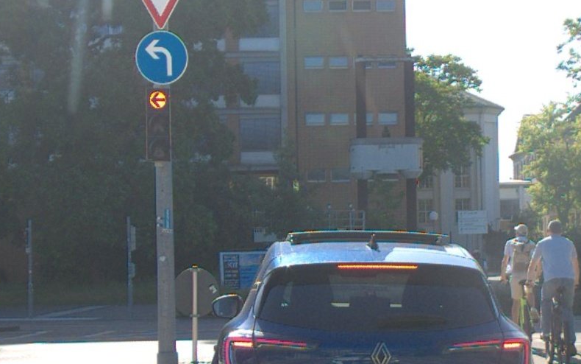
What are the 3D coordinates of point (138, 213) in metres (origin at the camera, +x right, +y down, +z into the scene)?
(-6.74, 1.35, 53.65)

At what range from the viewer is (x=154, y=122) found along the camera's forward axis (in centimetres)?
5497

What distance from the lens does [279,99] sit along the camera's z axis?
8029 cm

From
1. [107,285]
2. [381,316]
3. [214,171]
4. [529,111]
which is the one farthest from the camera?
[529,111]

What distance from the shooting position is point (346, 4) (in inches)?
3166

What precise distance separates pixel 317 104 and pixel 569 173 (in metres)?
17.3

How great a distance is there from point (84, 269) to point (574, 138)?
36463 mm

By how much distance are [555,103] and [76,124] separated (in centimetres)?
3215

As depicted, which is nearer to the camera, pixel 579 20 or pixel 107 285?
pixel 107 285

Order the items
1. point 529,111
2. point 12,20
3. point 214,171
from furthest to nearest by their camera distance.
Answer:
point 529,111 → point 214,171 → point 12,20

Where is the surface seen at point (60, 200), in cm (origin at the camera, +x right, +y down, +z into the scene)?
(-972, 76, 5132)

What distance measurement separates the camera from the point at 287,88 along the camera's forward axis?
263 ft

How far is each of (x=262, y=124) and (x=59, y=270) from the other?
20861 mm

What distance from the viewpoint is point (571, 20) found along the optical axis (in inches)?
2685

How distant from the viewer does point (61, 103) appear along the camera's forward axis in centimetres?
5098

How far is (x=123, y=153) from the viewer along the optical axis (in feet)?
182

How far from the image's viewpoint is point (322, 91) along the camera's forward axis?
80011mm

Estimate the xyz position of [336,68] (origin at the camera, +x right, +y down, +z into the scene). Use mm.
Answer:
(3099, -7248, 80185)

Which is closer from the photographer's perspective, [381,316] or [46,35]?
[381,316]

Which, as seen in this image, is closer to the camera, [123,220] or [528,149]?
[123,220]

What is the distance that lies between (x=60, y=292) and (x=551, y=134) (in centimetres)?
3736

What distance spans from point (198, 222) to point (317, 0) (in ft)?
98.6

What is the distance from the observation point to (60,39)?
51.7m
